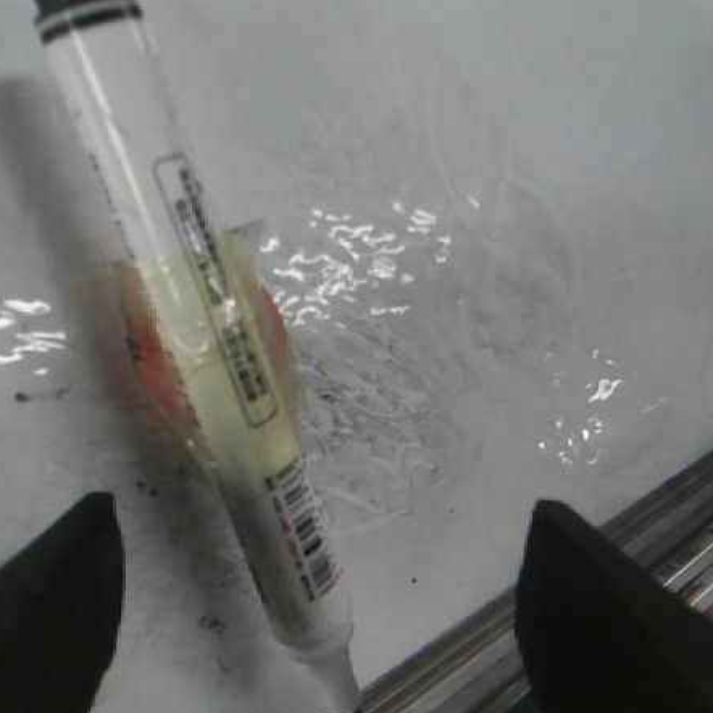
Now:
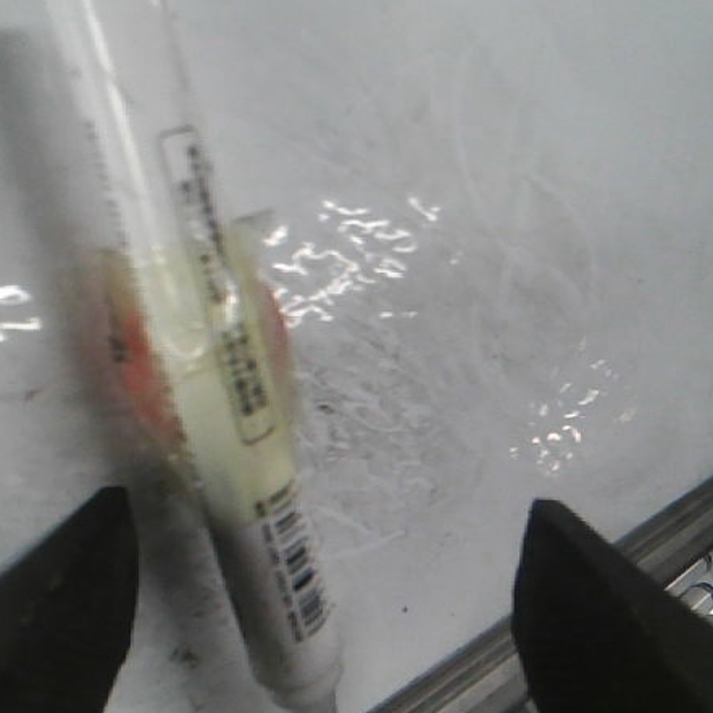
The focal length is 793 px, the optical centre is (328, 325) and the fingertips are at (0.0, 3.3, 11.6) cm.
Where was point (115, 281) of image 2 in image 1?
[127, 290]
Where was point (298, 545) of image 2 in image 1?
[306, 515]
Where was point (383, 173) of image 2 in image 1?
[365, 182]
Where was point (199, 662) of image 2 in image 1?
[225, 628]
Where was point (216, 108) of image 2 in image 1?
[205, 133]
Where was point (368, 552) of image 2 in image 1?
[376, 528]
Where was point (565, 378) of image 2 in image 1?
[556, 363]
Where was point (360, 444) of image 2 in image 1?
[362, 429]
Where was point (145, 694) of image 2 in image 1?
[178, 657]
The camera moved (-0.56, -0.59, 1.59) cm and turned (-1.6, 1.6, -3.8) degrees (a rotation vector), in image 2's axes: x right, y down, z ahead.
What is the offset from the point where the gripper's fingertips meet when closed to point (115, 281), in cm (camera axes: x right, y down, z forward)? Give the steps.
Same point in image 1: (127, 290)
Lens distortion: small
With the camera's turn undone = (127, 290) rotated by (1.6, -1.6, 3.8) degrees = (106, 253)
Disparity in y = 253 − 281 = -28 px
Pixels from centre = 253 − 325 = -72 px
Depth = (focal length × move down − pixels from centre × move ahead) / disparity = (793 × (-0.59) − (-72) × 1.59) / (-28) = (-467.87 − (-114.48)) / (-28) = -353.39 / (-28) = 12.6 cm
Right of the camera = (x − centre x) × depth / focal length = (115 − 328) × 12.6 / 793 = -3.4 cm
Down from the camera = (y − centre y) × depth / focal length = (281 − 325) × 12.6 / 793 = -0.7 cm
Offset = (right, down, depth) − fingertips = (-3.4, -0.7, 12.6) − (0.0, 3.3, 11.6) = (-3.4, -4.0, 1.0) cm
Between the fingers? no
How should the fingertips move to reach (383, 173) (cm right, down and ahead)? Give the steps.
Same point in image 1: (365, 182)
Lens distortion: small
With the camera's turn undone = (365, 182) rotated by (1.6, -1.6, 3.8) degrees = (353, 161)
Disparity in x = 353 − 383 = -30 px
Pixels from centre = 353 − 328 = 25 px
Depth = (focal length × move right − pixels from centre × move ahead) / disparity = (793 × (-0.56) − 25 × 1.59) / (-30) = (-444.08 − 39.75) / (-30) = -483.83 / (-30) = 16.1 cm
Right of the camera = (x − centre x) × depth / focal length = (383 − 328) × 16.1 / 793 = 1.1 cm
Down from the camera = (y − centre y) × depth / focal length = (173 − 325) × 16.1 / 793 = -3.1 cm
Offset = (right, down, depth) − fingertips = (1.1, -3.1, 16.1) − (0.0, 3.3, 11.6) = (1.1, -6.4, 4.5) cm
Between the fingers? no
